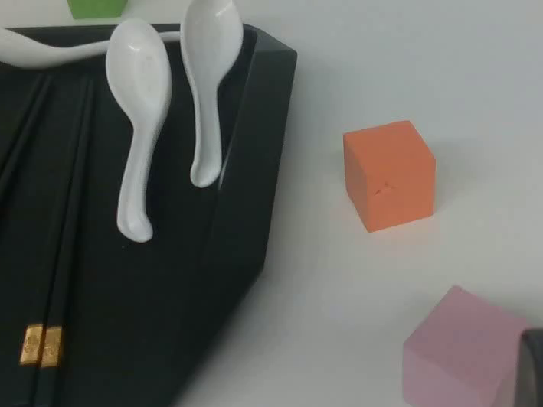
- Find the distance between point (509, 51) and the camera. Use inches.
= 17.5
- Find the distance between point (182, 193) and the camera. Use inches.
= 14.3
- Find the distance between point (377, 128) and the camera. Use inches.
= 12.9
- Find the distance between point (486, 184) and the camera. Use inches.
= 13.7
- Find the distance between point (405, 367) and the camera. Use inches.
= 9.6
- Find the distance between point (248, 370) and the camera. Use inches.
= 10.9
